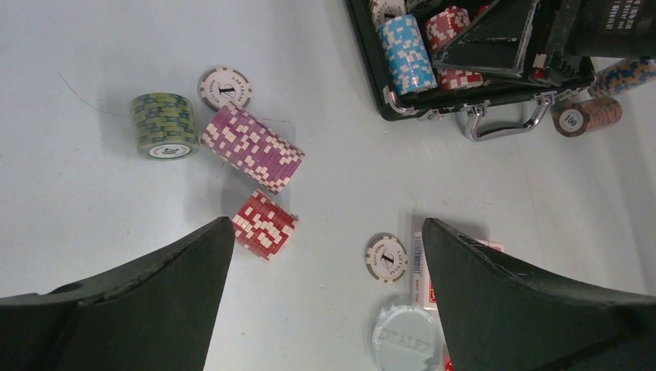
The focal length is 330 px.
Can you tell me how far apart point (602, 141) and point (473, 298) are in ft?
1.548

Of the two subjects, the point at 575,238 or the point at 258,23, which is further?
the point at 575,238

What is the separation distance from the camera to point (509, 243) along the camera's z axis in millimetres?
344

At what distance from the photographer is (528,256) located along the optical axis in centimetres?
35.0

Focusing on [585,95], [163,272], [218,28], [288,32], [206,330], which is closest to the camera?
[163,272]

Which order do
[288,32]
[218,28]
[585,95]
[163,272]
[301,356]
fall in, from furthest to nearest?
[585,95]
[288,32]
[218,28]
[301,356]
[163,272]

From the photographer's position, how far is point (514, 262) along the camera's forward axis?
93 mm

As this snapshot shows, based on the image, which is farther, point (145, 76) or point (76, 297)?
point (145, 76)

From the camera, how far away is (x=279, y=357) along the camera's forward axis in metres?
0.246

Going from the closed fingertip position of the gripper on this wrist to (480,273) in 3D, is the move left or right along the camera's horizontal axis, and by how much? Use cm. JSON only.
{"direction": "right", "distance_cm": 4.4}

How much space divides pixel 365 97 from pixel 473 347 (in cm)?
25.8

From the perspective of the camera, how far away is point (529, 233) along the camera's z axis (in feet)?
1.169

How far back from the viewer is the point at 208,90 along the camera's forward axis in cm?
26.5

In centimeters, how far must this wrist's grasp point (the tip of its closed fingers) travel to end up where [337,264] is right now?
13.5

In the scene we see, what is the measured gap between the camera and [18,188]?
0.697 ft

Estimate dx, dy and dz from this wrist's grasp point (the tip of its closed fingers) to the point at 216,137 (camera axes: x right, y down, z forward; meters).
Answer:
(-0.076, -0.052, 0.080)

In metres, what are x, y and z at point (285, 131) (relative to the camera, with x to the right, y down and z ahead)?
(-0.038, -0.047, 0.284)

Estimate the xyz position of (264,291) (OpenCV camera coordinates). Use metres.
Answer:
(-0.049, 0.080, 0.251)

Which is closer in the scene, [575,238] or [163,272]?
[163,272]

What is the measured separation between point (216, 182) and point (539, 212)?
0.342 metres

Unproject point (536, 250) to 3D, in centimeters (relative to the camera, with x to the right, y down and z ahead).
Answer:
(22.2, 6.9, 35.5)

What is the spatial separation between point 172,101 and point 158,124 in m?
0.018

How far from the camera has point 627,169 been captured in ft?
1.444

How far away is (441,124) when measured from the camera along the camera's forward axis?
1.130 feet

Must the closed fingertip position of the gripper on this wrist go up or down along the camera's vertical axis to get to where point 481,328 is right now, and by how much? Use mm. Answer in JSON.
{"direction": "down", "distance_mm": 22}

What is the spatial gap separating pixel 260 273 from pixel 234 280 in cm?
2.0

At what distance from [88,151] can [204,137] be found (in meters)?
0.082
